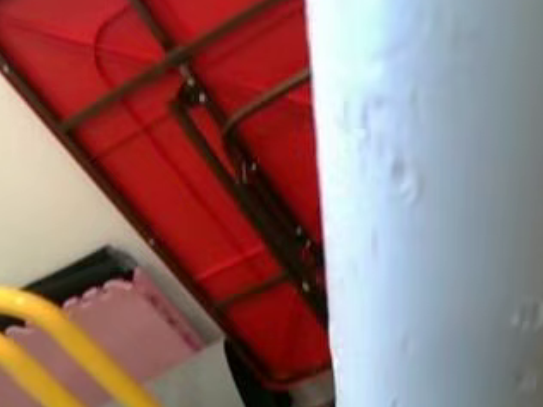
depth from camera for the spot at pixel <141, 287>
126.2cm
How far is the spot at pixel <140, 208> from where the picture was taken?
116.5cm
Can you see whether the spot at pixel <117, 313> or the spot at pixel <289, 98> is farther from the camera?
the spot at pixel <117, 313>
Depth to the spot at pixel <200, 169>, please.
110.3cm
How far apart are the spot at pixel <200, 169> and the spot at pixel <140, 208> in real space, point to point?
13.3cm
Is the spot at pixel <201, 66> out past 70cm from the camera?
yes
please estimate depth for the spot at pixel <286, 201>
108.8cm
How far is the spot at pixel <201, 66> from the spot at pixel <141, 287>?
43.7cm
